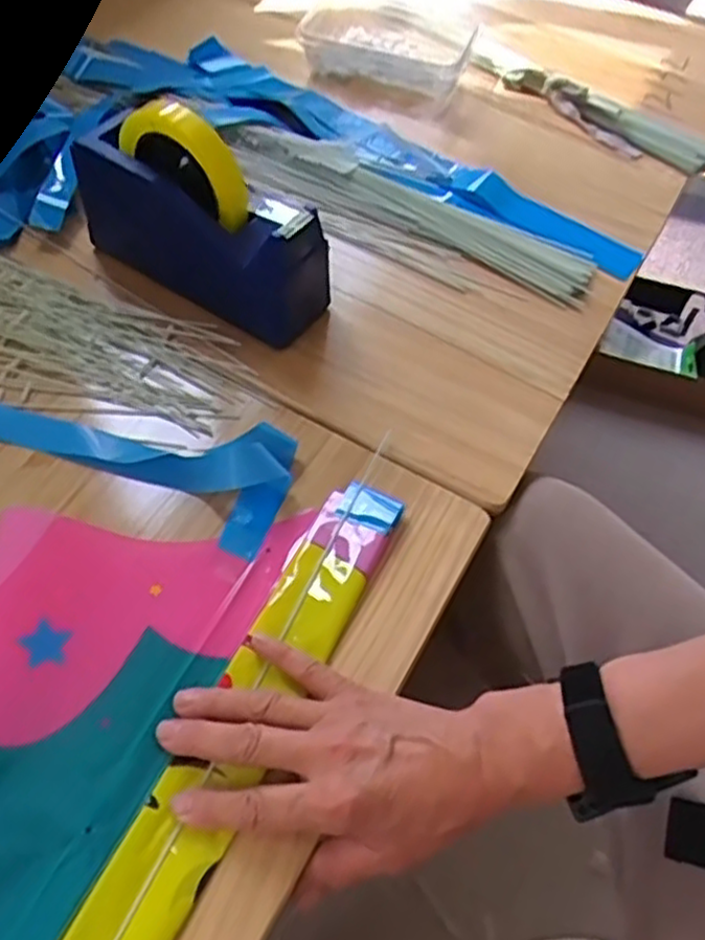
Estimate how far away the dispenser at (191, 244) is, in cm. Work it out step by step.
Edges: (72, 154), (331, 299)
Actual size ~ 22.8 cm
Apparent size = sqrt((331 - 72)**2 + (299 - 154)**2) = 297 px
Focal length ~ 750 px
Distance = focal length * actual size / apparent size = 750 * 22.8 / 297 = 57.6 cm
